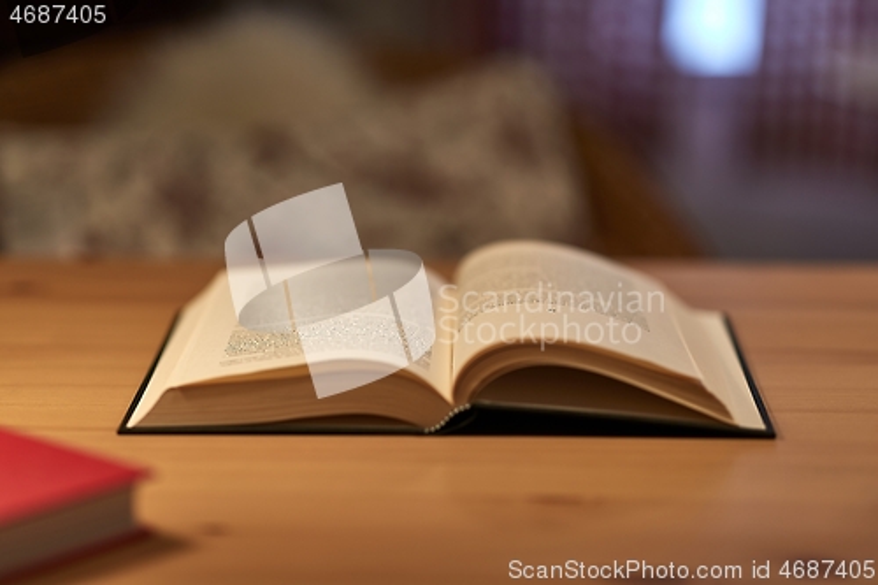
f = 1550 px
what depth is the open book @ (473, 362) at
Approximately 694 mm.
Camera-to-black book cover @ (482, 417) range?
Approximately 702 mm.
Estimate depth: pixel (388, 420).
Approximately 710 mm.
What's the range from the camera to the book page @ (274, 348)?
Approximately 711 mm.
